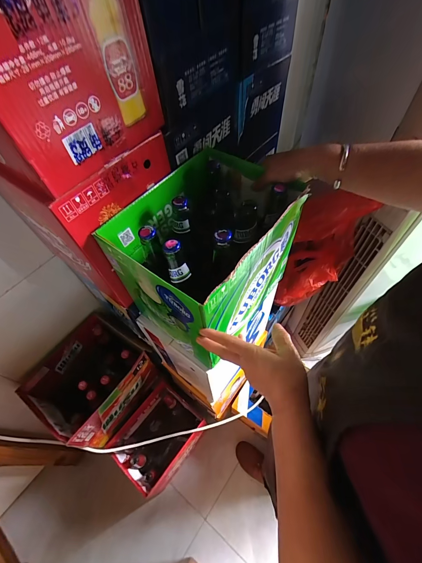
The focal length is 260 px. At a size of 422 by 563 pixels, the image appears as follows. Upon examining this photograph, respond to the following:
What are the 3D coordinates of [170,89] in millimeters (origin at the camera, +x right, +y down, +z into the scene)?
(-60, -288, 394)

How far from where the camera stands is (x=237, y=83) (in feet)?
1.665

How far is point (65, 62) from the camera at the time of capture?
0.899ft

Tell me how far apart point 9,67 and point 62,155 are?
8.7 cm

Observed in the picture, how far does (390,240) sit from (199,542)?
117.8cm

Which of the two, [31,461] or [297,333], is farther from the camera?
[297,333]

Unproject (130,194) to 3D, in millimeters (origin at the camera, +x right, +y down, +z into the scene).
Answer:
(-129, -140, 422)

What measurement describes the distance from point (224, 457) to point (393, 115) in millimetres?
1322

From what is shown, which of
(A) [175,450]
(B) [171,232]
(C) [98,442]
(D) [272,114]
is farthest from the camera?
(A) [175,450]

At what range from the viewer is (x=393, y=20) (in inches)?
20.46

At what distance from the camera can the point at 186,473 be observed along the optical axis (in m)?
0.997

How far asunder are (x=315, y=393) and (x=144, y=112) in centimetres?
43.9

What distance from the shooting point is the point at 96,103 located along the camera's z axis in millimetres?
318

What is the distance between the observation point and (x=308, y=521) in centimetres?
23.1

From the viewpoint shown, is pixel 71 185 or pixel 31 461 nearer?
pixel 71 185

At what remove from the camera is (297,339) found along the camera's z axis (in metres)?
1.276

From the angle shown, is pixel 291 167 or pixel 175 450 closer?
pixel 291 167

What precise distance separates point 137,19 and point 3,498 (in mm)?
1363

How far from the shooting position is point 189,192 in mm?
504

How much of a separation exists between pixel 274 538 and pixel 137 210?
3.759 ft

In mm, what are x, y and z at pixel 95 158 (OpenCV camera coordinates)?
(-154, -164, 351)

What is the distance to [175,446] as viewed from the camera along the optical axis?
3.520 ft

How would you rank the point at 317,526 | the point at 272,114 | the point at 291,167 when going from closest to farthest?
1. the point at 317,526
2. the point at 291,167
3. the point at 272,114
